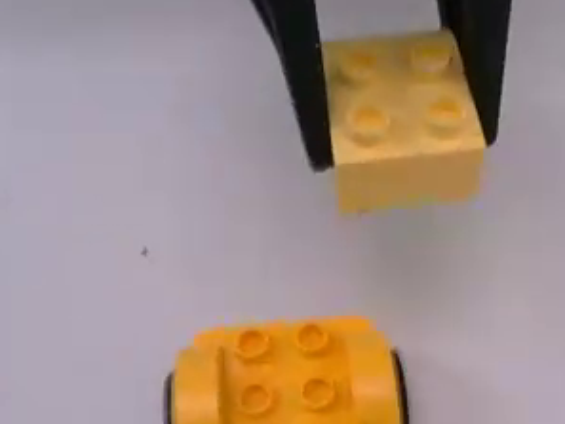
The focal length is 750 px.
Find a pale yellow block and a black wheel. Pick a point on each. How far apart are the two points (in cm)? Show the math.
Pale yellow block: pixel (408, 139), depth ≈ 15.8 cm
Black wheel: pixel (398, 369), depth ≈ 19.9 cm
Difference across the image ≈ 5.4 cm
Depth difference = 19.9 − 15.8 = 4.1 cm
Distance = √(difference across the image² + depth difference²) = √(5.4² + 4.1²) = 6.8 cm
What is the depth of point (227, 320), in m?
0.230
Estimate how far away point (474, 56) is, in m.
0.159
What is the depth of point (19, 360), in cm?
22.3
